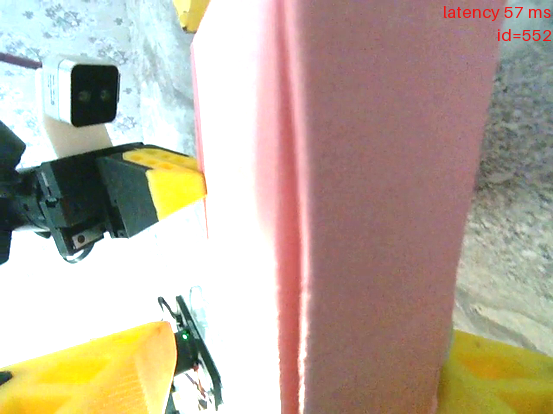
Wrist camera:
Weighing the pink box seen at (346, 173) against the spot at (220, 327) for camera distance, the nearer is the pink box seen at (346, 173).
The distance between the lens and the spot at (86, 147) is twenty-five centimetres.
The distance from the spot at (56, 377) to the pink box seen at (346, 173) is seven centimetres.
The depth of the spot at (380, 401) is six centimetres.
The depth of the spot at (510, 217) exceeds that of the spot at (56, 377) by two centimetres.
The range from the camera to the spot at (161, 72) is forty-two centimetres.
